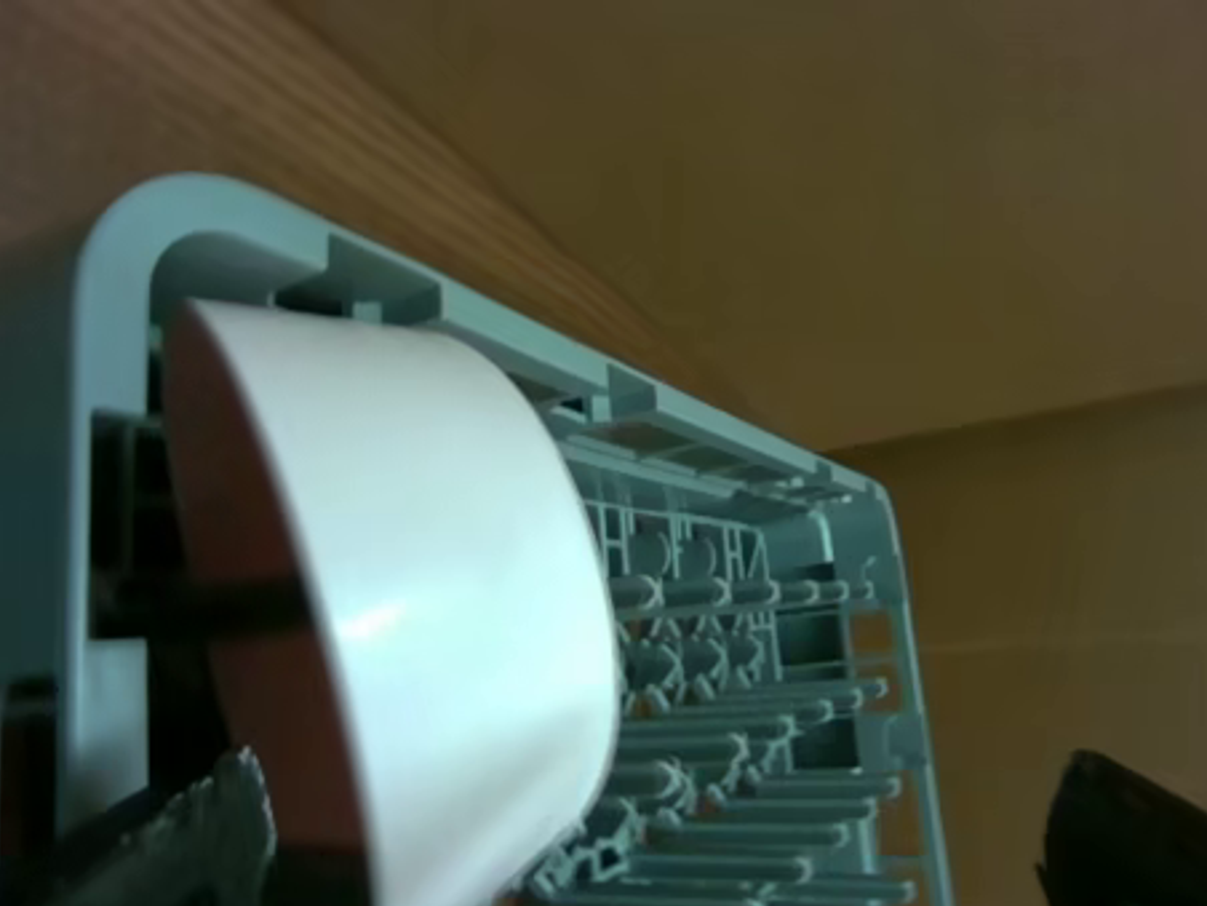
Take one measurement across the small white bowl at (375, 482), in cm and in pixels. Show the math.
Physical span ~ 5.5 cm
Edges: (212, 652), (600, 563)
Span in the image = sqrt((600 - 212)**2 + (652 - 563)**2) = 398 px
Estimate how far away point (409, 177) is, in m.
0.33
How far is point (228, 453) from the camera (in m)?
0.10
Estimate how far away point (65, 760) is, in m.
0.09
